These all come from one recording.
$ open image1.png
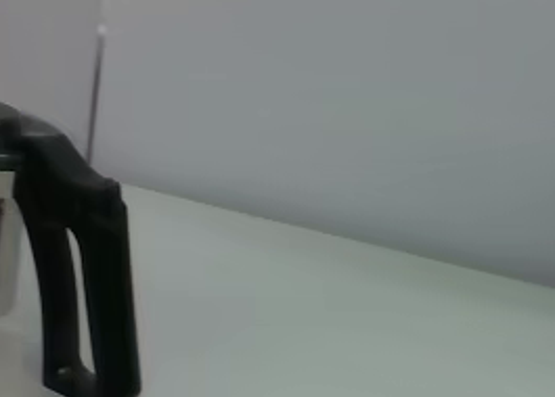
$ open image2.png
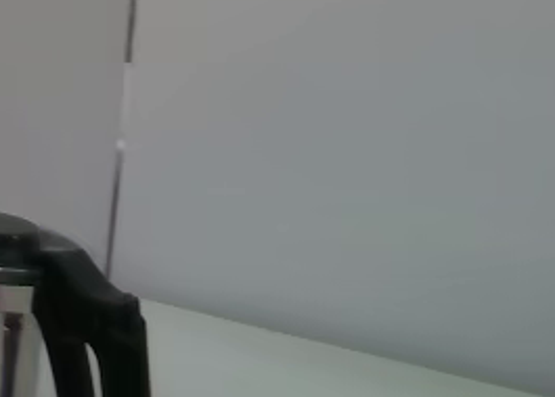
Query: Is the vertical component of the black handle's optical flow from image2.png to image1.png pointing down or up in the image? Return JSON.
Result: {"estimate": "up"}
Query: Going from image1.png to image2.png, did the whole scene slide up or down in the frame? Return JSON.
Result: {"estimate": "down"}
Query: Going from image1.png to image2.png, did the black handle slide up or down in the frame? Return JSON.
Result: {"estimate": "down"}
